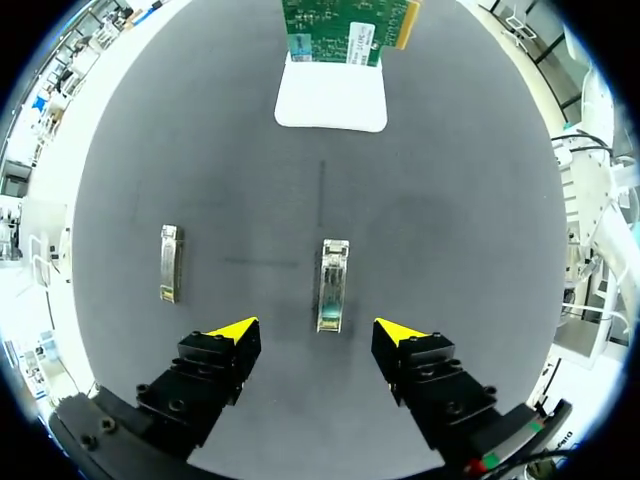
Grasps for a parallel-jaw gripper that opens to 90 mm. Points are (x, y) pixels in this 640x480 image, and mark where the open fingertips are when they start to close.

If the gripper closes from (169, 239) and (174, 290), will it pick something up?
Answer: No

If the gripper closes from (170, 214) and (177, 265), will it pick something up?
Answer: No

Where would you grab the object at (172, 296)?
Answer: [[155, 260], [189, 269]]

